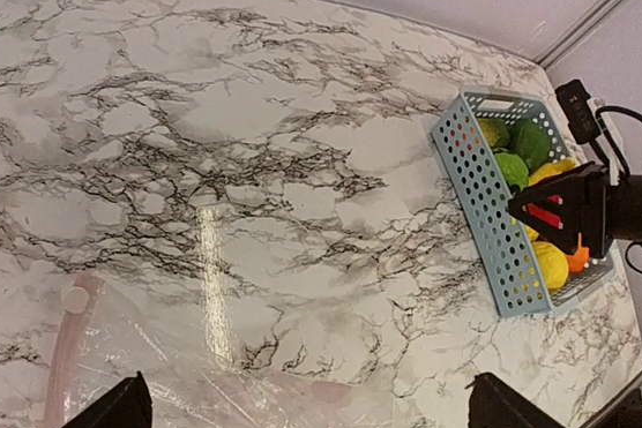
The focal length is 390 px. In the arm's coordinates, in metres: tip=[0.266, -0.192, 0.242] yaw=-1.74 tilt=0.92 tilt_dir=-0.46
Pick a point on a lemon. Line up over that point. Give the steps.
Lemon: pixel (553, 261)
Going straight down, the gripper lands at: (210, 379)
Offset right in the image ≈ 0.376 m
Offset up in the image ≈ 0.109 m
Image right, in the arm's axes = (cos(yaw), sin(yaw)) = (cos(-1.74), sin(-1.74)) = (-0.168, -0.986)
Image up, in the arm's axes = (-sin(yaw), cos(yaw)) = (0.986, -0.168)
Move = offset right × image right + offset up × image up = 0.376 × (-0.168, -0.986) + 0.109 × (0.986, -0.168) = (0.044, -0.389) m
New position = tip + move = (0.266, -0.192) + (0.044, -0.389) = (0.310, -0.581) m
Distance to move = √(0.044² + (-0.389)²) = 0.391 m
Lined up to begin with (within 0.02 m)? 0.391 ≥ 0.02, so no
